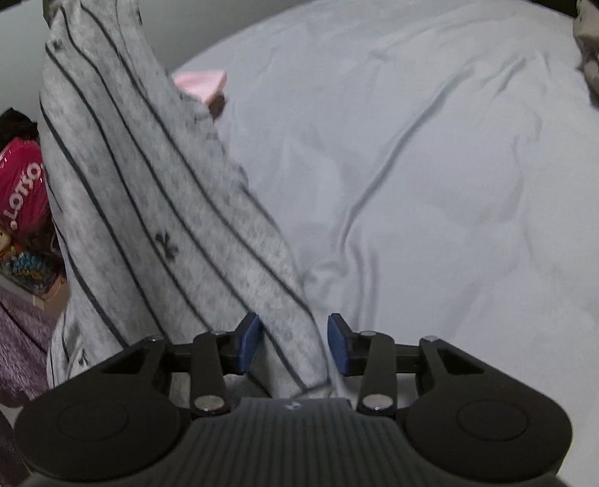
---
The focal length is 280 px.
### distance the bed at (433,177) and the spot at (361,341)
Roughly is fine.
163 mm.

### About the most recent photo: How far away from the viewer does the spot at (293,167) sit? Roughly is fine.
258 mm.

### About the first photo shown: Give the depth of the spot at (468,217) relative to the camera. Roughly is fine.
180 mm.

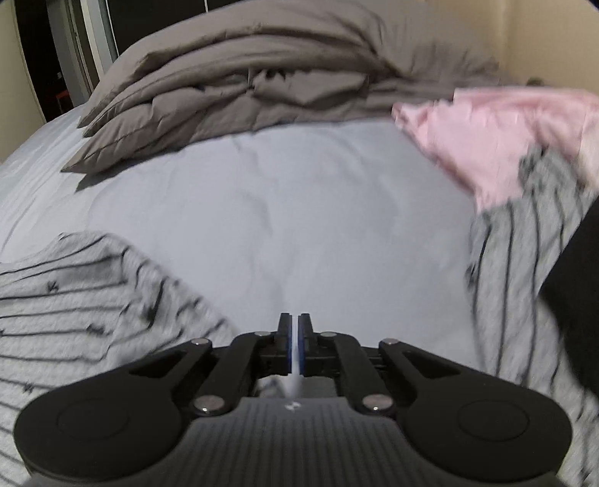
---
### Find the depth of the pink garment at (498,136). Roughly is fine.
282 mm.

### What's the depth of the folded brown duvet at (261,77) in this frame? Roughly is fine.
399 mm.

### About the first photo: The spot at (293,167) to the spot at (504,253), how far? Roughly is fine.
192 mm.

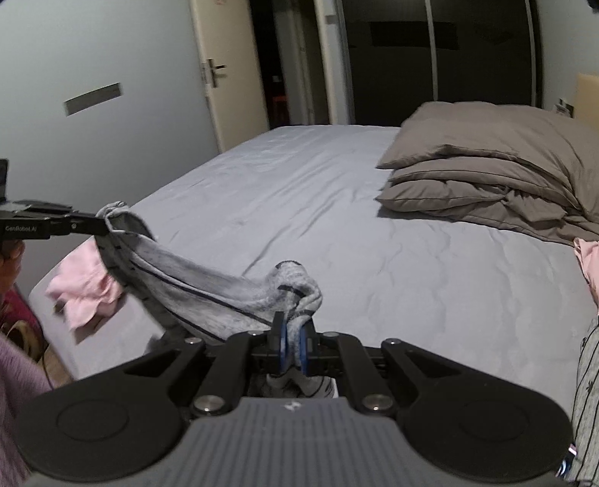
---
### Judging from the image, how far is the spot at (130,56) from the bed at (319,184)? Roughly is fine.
1632 mm.

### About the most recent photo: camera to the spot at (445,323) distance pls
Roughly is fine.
383 mm.

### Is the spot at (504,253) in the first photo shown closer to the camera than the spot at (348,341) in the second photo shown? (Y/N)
N.

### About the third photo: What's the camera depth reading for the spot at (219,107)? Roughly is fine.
2039 mm.

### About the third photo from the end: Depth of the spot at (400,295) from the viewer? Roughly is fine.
167 mm.

